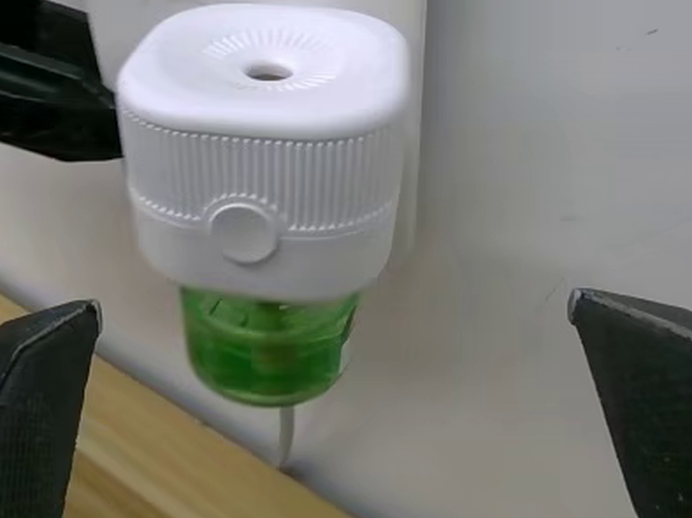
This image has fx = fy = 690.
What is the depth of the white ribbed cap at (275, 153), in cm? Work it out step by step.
True size ≈ 5.0 cm
Endpoints: (126, 146), (401, 159)
Size in the image = √((401 − 126)² + (159 − 146)²) = 275 px
Distance from the camera = focal length × true size / size in the image = 690 × 5.0 / 275 = 12.5 cm
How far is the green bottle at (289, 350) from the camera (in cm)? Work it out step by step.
True size ≈ 4.0 cm
Endpoints: (188, 347), (345, 352)
Size in the image = √((345 − 188)² + (352 − 347)²) = 157 px
Distance from the camera = focal length × true size / size in the image = 690 × 4.0 / 157 = 17.6 cm
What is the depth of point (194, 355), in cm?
18.1
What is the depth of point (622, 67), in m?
0.182
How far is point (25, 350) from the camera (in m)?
0.077
